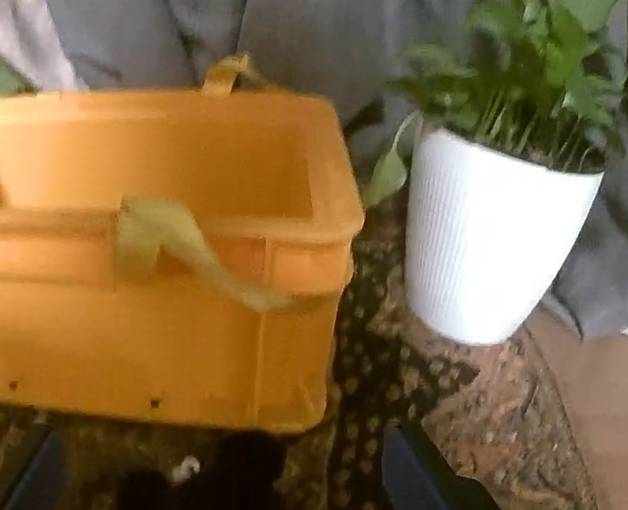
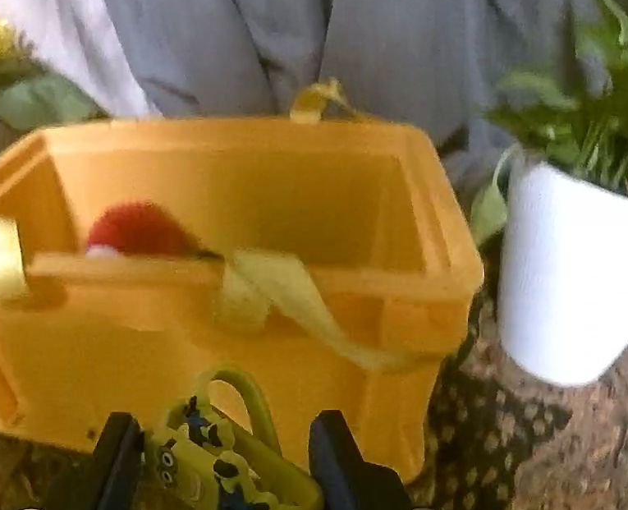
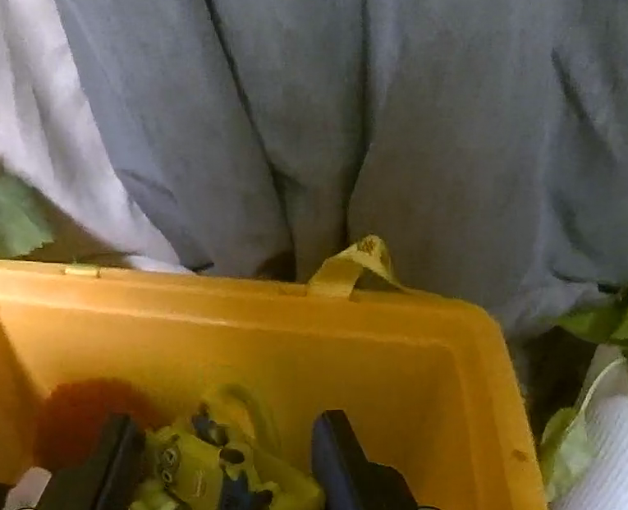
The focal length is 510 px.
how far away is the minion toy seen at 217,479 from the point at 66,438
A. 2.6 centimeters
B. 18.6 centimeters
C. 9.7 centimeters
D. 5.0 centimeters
B
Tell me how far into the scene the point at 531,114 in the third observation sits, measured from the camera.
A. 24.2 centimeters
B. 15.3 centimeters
A
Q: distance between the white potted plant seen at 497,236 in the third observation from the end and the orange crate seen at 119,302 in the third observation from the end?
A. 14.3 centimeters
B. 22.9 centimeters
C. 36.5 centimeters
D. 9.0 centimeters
B
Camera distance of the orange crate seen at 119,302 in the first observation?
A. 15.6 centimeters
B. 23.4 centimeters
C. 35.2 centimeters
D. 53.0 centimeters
B
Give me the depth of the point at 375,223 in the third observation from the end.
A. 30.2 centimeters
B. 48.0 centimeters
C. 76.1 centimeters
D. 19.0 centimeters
B
